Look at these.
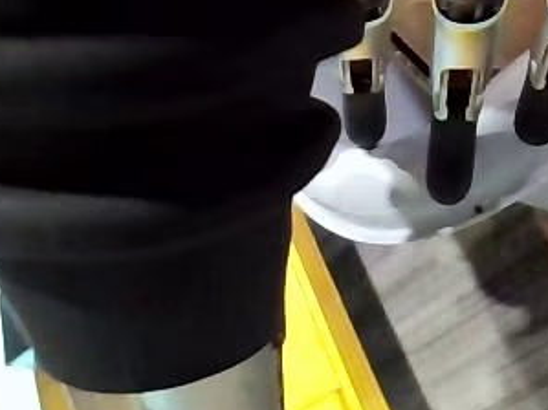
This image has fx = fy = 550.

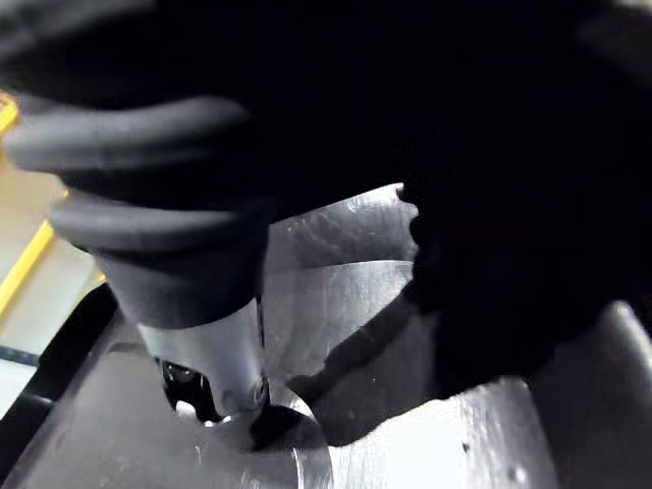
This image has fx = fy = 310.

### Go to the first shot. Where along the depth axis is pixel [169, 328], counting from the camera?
0.063 metres

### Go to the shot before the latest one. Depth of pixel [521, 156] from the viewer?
0.155 metres

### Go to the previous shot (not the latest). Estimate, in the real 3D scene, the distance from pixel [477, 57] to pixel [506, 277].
0.570 metres

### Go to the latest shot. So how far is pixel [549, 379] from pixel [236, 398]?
0.105 metres

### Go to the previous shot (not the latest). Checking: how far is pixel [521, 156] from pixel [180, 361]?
0.127 metres

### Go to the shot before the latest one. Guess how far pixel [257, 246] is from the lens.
0.064 metres

